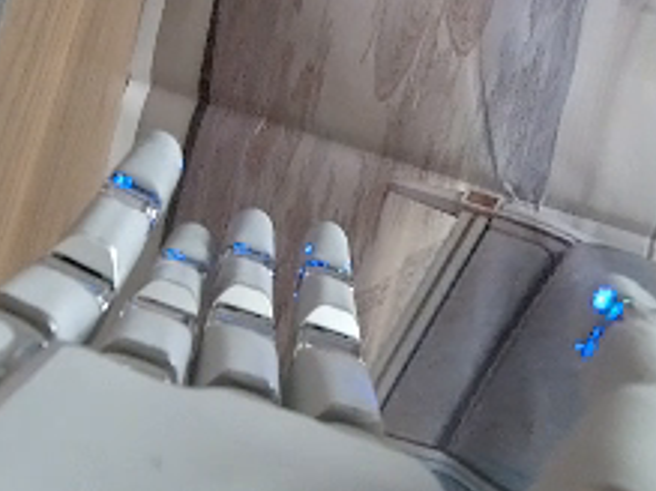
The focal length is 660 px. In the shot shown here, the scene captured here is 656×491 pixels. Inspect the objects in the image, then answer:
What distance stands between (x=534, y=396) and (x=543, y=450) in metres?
0.038

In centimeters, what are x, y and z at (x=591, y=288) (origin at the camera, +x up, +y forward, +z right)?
(-2.7, 44.1, 17.7)

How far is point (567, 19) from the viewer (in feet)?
1.419

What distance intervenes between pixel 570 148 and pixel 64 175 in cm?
31.8

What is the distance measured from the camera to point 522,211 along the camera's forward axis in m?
0.436

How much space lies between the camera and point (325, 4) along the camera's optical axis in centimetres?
43.4

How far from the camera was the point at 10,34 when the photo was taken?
0.280m

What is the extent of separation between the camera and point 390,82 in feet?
1.431

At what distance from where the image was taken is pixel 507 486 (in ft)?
1.571

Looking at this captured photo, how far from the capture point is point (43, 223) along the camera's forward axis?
371 millimetres

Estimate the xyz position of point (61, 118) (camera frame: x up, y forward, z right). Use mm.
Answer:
(64, 361, -144)

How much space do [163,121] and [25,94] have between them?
0.156 meters

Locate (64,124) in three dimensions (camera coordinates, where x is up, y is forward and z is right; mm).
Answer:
(62, 368, -145)

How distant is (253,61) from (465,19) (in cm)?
14.4

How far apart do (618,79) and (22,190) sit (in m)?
0.368

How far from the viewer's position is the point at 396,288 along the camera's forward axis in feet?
1.472

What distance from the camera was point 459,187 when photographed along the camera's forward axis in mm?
438

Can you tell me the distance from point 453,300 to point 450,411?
3.07 inches
